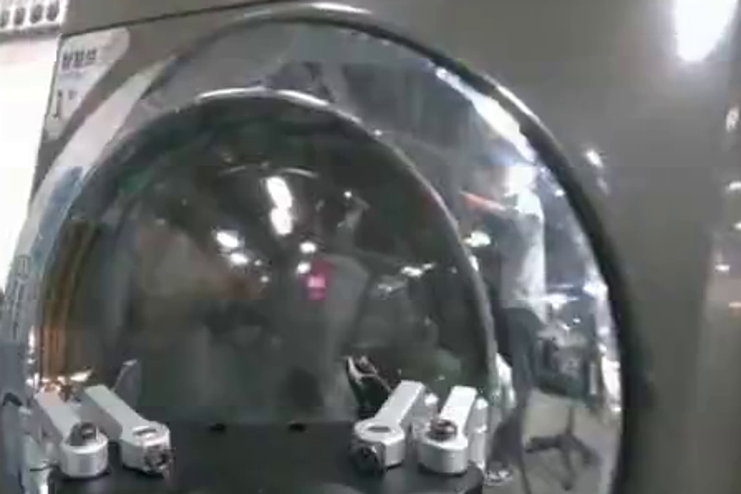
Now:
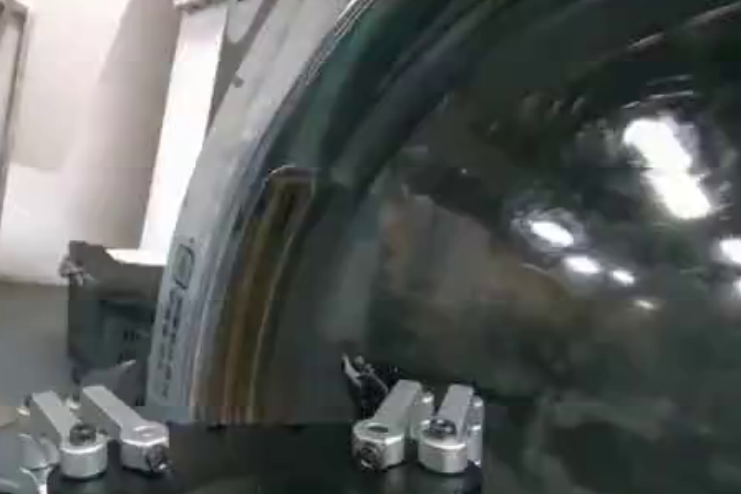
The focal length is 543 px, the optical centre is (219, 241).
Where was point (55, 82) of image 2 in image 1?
out of view
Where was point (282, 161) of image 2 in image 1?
[79, 212]
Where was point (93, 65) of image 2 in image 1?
out of view
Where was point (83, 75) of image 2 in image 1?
out of view
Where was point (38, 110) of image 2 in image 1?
out of view
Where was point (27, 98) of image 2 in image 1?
out of view
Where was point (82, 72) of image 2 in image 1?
out of view
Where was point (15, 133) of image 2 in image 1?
out of view
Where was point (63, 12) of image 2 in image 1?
out of view
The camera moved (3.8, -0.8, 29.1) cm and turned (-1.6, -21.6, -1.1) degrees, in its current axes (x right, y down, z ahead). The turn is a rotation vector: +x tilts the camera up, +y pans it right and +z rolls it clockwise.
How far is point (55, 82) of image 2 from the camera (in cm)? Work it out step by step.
In image 1: out of view, so can't triangulate
Depth by eye ≈ 147.5 cm
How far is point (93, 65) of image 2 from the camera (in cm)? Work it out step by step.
In image 1: out of view, so can't triangulate
Depth by eye ≈ 154.6 cm
